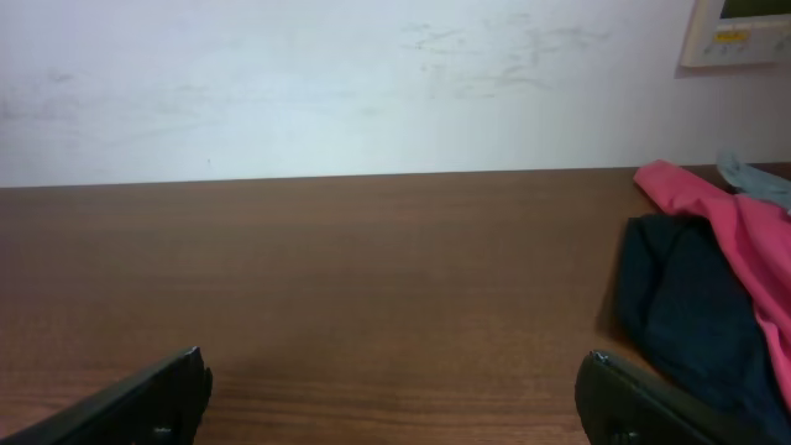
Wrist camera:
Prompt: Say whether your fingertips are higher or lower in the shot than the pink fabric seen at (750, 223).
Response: Lower.

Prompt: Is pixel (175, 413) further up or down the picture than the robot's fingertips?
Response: Down.

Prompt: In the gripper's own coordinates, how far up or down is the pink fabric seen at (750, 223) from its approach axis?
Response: Down 7.7 cm.

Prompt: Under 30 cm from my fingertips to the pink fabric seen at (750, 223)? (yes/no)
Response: No.

